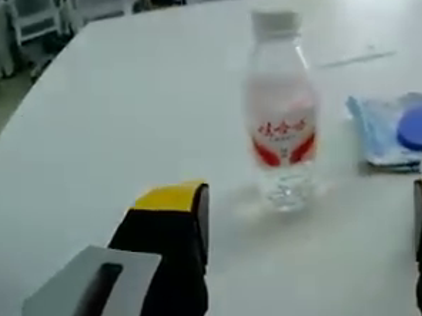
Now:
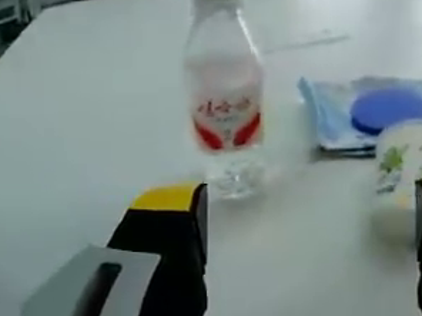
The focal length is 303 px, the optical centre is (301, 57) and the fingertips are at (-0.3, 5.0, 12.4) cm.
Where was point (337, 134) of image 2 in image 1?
[384, 150]
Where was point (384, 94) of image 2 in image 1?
out of view
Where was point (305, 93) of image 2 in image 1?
[354, 110]
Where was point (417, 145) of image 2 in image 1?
out of view
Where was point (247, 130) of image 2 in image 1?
[302, 148]
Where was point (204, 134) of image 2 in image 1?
[262, 152]
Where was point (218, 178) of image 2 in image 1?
[271, 192]
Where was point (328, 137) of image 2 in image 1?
[376, 153]
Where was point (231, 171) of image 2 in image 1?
[282, 185]
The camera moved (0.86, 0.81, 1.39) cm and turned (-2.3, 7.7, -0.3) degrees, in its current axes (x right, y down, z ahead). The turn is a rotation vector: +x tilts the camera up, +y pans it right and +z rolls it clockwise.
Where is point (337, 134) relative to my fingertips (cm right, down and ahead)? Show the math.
Match in image 1: (384, 150)
Lens distortion: small
With the camera's turn undone = (384, 150) rotated by (2.3, -7.7, 0.3) degrees = (340, 135)
Disparity in x = 340 - 337 = 3 px, too small to triangulate
Depth ~ 30.2 cm
Right of the camera ~ 3.7 cm
Down from the camera ~ 8.0 cm
From the fingertips = (right, down, depth) - fingertips = (3.7, 8.0, 30.2) - (-0.3, 5.0, 12.4) = (4.0, 3.0, 17.8) cm
Between the fingers? no
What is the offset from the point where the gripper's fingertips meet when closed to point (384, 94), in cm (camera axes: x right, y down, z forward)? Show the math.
Match in image 1: out of view, so can't triangulate
Depth ~ 36.3 cm
Right of the camera ~ 10.2 cm
Down from the camera ~ 4.7 cm
From the fingertips = (right, down, depth) - fingertips = (10.2, 4.7, 36.3) - (-0.3, 5.0, 12.4) = (10.5, -0.3, 23.9) cm
Between the fingers? no
